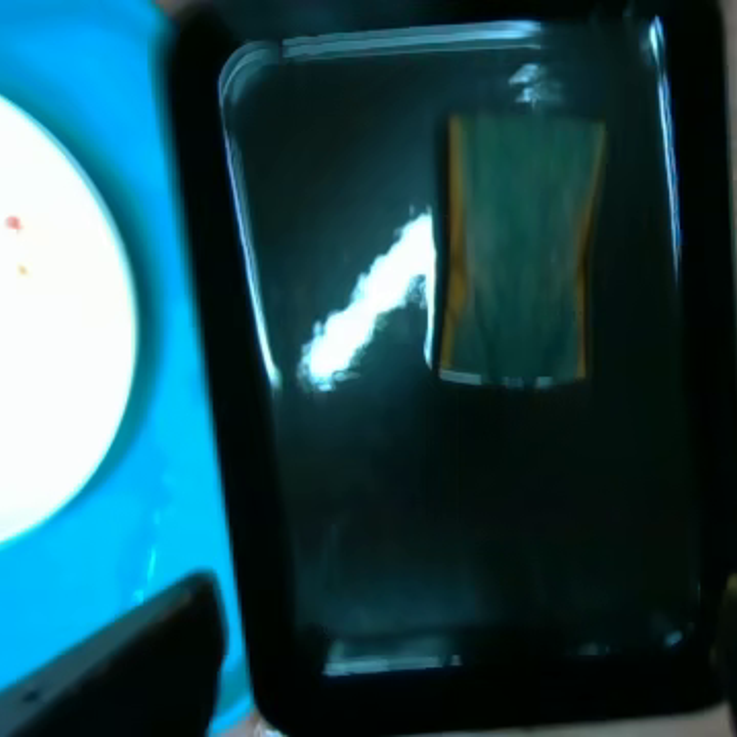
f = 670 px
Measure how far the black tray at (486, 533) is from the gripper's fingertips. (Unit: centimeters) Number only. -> 18.4
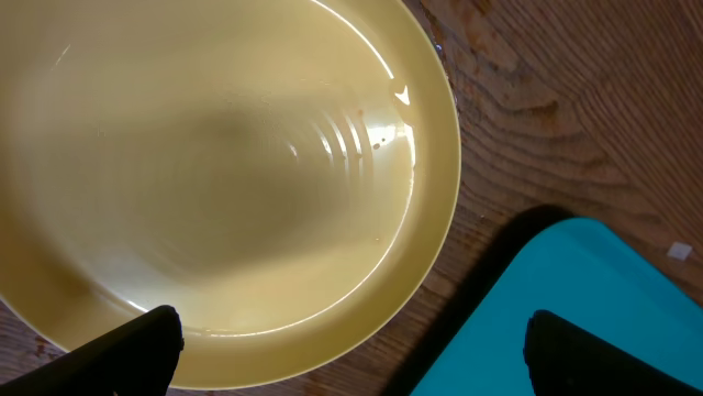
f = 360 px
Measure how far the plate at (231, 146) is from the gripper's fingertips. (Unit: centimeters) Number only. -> 10.3
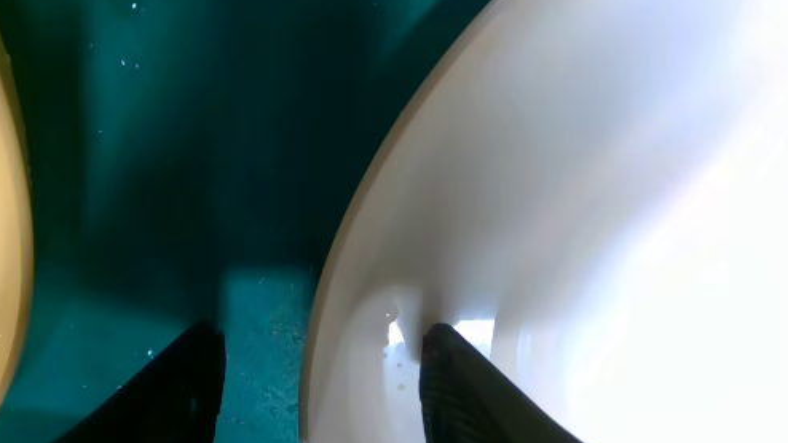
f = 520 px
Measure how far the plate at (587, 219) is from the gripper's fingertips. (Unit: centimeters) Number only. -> 5.6
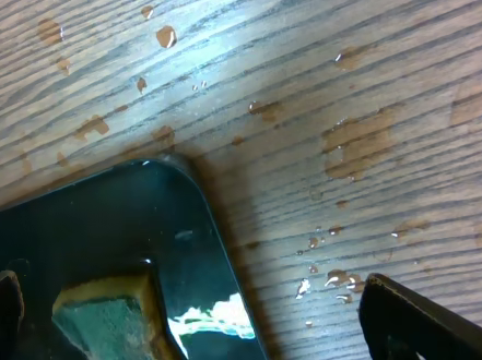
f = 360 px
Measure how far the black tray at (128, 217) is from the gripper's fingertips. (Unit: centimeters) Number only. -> 11.2
